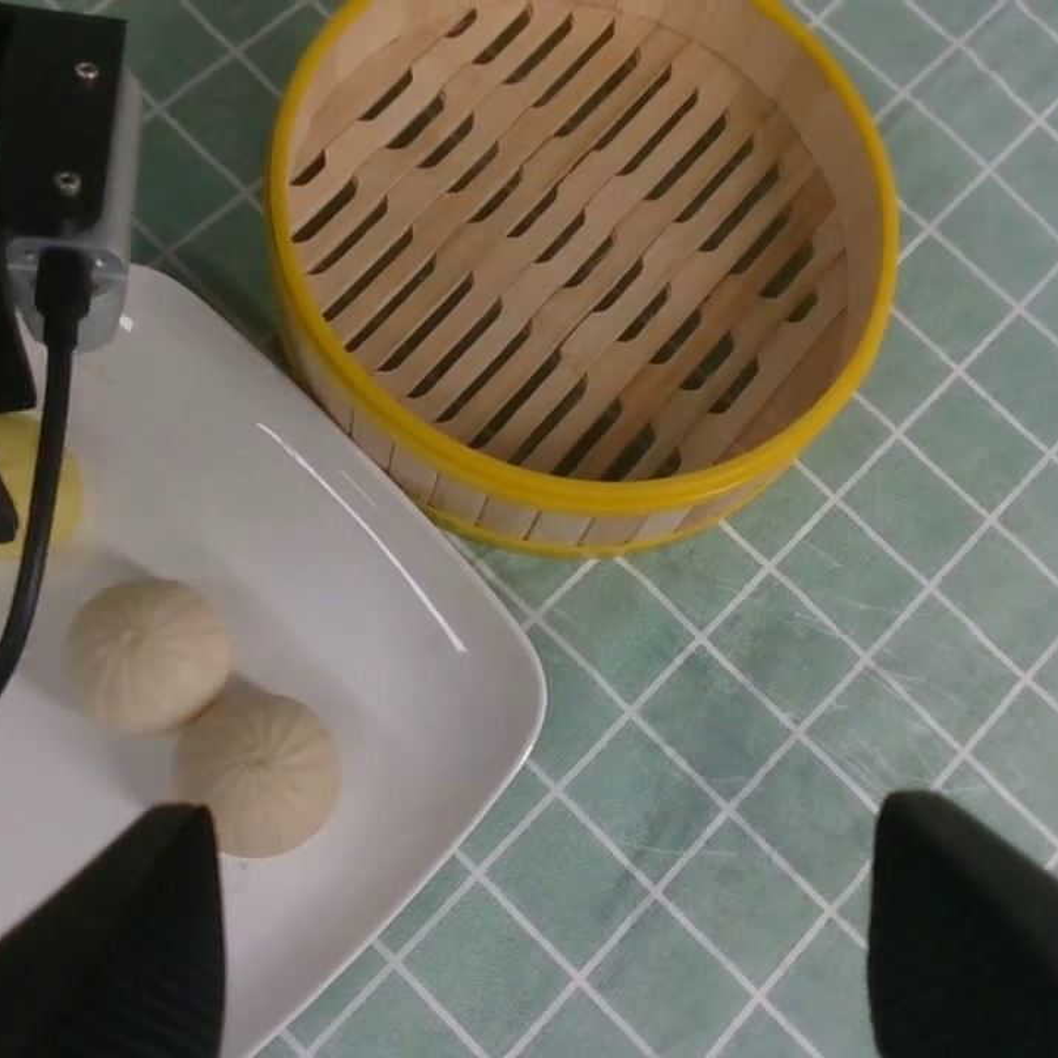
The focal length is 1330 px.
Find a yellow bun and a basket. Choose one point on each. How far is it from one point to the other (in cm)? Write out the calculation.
Yellow bun: at (12, 431), depth ≈ 40.2 cm
Basket: at (587, 210), depth ≈ 50.9 cm
Difference across the image ≈ 20.4 cm
Depth difference = 50.9 - 40.2 = 10.7 cm
Straight-line distance = √(difference across the image² + depth difference²) = √(20.4² + 10.7²) = 23.0 cm
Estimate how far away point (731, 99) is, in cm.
53.1
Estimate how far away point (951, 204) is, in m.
0.56
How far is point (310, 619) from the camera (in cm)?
46.9
